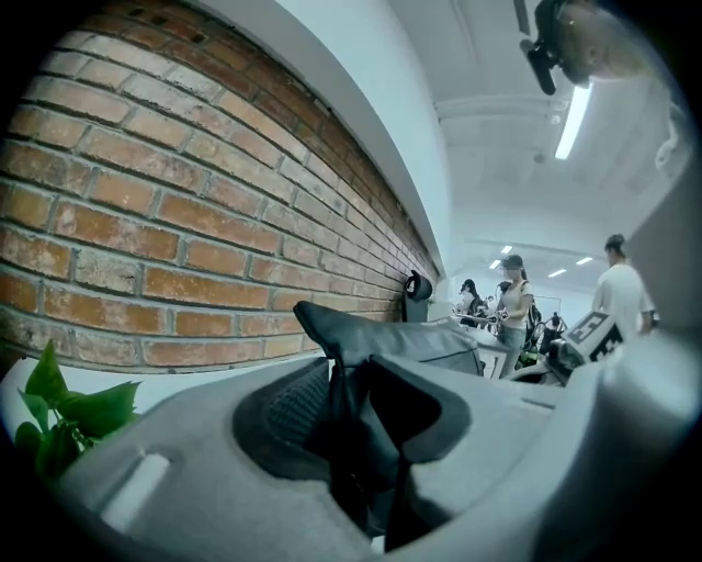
Which is the far one, point (x=396, y=226) or the black bag at pixel (x=429, y=343)?
Options: point (x=396, y=226) | the black bag at pixel (x=429, y=343)

point (x=396, y=226)

Which is the far one, point (x=373, y=300) or point (x=304, y=336)?
Options: point (x=304, y=336) | point (x=373, y=300)

point (x=373, y=300)

Looking at this photo, what's the depth of point (x=433, y=240)?
Options: 1.12 m | 0.63 m

1.12 m

Tell which is farther away: point (x=271, y=379) or point (x=336, y=206).
Options: point (x=271, y=379) | point (x=336, y=206)

point (x=336, y=206)

